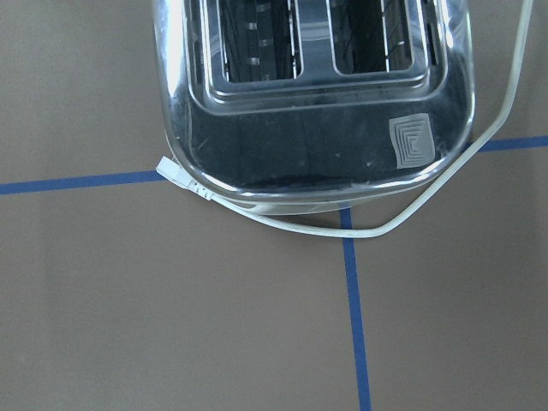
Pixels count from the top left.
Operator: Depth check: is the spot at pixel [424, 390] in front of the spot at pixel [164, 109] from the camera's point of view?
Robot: no
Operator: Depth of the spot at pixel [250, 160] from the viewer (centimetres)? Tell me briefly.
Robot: Depth: 18.4 centimetres.
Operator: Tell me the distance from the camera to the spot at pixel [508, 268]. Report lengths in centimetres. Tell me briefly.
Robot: 36.1 centimetres from the camera.
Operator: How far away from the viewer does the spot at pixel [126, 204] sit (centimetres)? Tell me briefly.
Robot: 36.6 centimetres from the camera.
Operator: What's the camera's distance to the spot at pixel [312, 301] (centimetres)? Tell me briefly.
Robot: I'd estimate 36.0 centimetres.
